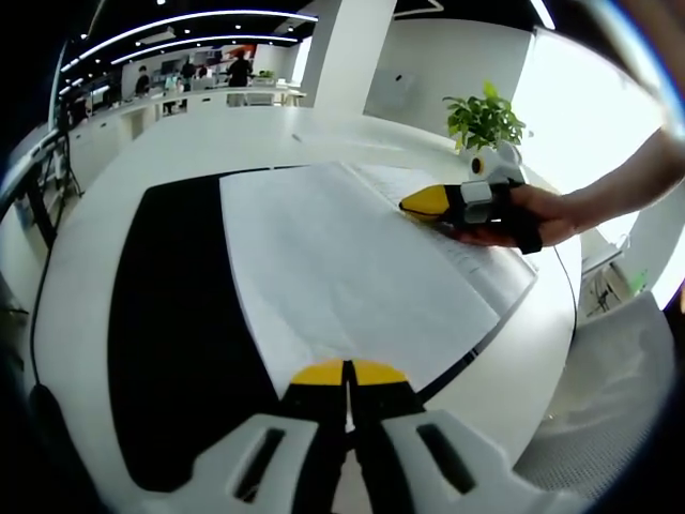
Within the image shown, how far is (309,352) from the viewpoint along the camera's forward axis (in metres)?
0.121

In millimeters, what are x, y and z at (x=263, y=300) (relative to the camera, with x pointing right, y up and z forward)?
(-54, -29, 140)

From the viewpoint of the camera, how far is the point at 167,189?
8.24 inches

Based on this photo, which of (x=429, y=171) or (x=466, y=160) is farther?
(x=466, y=160)

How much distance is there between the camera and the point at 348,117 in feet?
2.705

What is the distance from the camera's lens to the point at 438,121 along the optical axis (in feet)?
7.497

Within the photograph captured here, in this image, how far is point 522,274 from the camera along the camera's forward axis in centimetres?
22.7

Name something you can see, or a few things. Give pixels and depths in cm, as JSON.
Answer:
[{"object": "blank page", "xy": [343, 269], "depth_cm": 17.5}, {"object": "potted plant", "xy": [486, 117], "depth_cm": 60.7}]

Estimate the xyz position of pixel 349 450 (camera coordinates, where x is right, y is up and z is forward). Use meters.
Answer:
(0.002, -0.100, 0.085)

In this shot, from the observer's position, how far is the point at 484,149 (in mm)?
229

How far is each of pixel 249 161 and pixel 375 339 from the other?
12.05 inches

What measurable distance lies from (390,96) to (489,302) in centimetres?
348.6

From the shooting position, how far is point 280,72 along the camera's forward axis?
4609 mm

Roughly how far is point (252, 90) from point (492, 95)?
7.177 feet

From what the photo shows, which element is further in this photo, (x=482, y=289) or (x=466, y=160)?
(x=466, y=160)

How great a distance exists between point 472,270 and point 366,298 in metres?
0.125

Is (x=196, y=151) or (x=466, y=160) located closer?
(x=196, y=151)

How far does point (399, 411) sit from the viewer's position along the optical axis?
0.198 ft
